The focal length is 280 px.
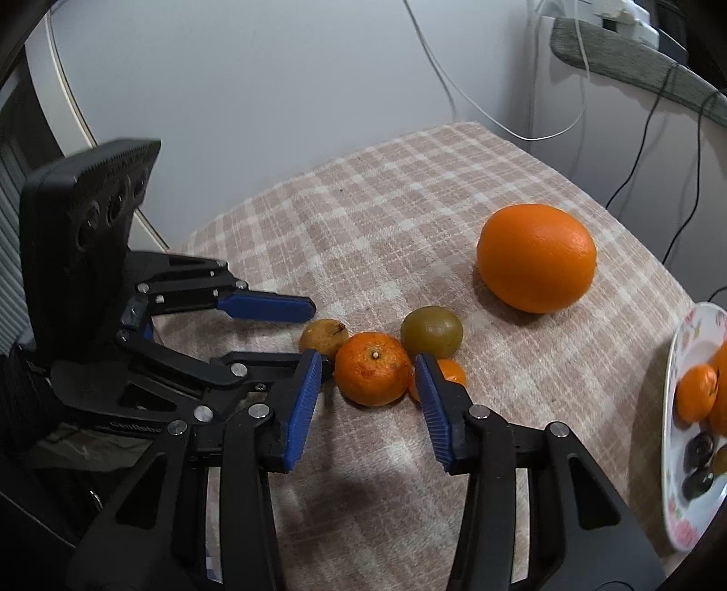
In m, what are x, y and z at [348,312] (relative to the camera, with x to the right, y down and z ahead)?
(-0.011, 0.016, 0.177)

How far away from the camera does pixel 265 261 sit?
22.2 centimetres

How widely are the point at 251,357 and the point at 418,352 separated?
0.271 feet

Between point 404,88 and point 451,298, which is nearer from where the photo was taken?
point 451,298

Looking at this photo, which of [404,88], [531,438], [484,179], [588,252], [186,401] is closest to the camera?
[531,438]

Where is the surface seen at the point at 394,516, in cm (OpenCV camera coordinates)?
(1.4, 11.0, 10.0)

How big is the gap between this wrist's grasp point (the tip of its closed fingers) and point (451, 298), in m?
0.075

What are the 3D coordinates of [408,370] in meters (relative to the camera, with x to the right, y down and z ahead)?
(0.021, 0.040, 0.130)

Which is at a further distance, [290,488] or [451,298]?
[451,298]

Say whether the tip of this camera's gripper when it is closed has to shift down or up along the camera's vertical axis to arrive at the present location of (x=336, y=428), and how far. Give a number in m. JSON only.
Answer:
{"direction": "down", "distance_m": 0.038}

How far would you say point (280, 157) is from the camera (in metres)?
0.288

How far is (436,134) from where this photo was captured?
1.026ft

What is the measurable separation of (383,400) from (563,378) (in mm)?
105

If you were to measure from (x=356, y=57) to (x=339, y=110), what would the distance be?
0.069 m

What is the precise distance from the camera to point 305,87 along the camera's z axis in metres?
0.240

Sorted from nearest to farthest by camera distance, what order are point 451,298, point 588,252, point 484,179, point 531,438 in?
point 531,438
point 588,252
point 451,298
point 484,179

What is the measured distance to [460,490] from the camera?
10.3 centimetres

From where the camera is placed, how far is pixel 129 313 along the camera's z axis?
101 mm

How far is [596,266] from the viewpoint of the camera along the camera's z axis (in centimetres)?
15.9

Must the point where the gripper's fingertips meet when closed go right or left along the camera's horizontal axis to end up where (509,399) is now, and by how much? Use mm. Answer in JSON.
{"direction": "right", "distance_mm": 76}

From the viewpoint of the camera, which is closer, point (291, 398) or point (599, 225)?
point (291, 398)

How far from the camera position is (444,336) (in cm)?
13.6

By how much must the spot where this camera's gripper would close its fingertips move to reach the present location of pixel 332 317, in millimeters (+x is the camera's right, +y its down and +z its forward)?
(-22, -17, 48)

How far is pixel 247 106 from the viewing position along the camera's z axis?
230 mm

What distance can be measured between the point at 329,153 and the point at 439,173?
0.451 ft

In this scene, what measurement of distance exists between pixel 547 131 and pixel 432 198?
1.144ft

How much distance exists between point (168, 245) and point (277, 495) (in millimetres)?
323
